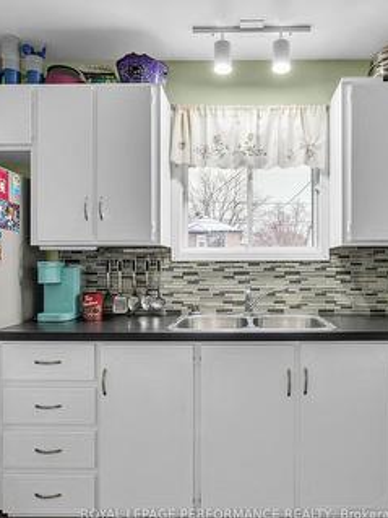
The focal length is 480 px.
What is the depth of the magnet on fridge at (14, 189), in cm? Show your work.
Endpoints: (14, 172), (15, 203)
Real size ≈ 15.7 cm
Size in pixels = √((15 − 14)² + (203 − 172)²) = 31 px
Distance = focal length × real size / size in pixels = 480 × 15.7 / 31 = 243.1 cm
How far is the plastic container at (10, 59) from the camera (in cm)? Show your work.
Endpoints: (10, 34), (10, 84)
Real size ≈ 26.7 cm
Size in pixels = 84 − 34 = 50 px
Distance = focal length × real size / size in pixels = 480 × 26.7 / 50 = 256.3 cm
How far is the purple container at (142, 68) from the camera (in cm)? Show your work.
Endpoints: (115, 67), (168, 69)
Real size ≈ 27.5 cm
Size in pixels = √((168 − 115)² + (69 − 67)²) = 53 px
Distance = focal length × real size / size in pixels = 480 × 27.5 / 53 = 249.1 cm
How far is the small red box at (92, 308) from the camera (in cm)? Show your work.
Endpoints: (92, 291), (92, 321)
Real size ≈ 16.6 cm
Size in pixels = 321 − 291 = 30 px
Distance = focal length × real size / size in pixels = 480 × 16.6 / 30 = 265.6 cm
